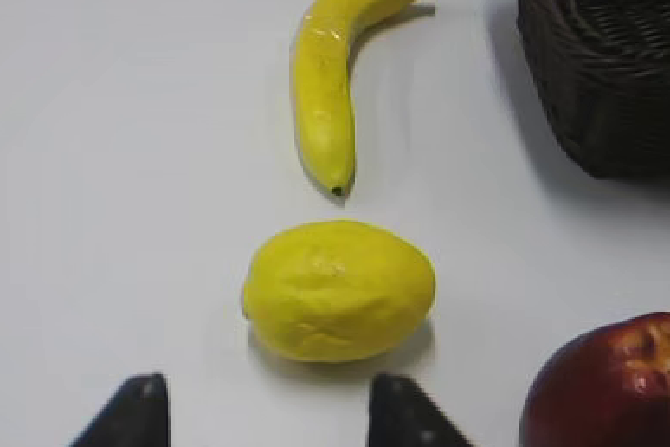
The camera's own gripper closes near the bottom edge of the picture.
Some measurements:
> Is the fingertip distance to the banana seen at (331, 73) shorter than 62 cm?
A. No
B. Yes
B
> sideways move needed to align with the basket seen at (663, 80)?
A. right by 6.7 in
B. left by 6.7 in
A
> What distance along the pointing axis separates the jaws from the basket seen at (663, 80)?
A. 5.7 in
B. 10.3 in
B
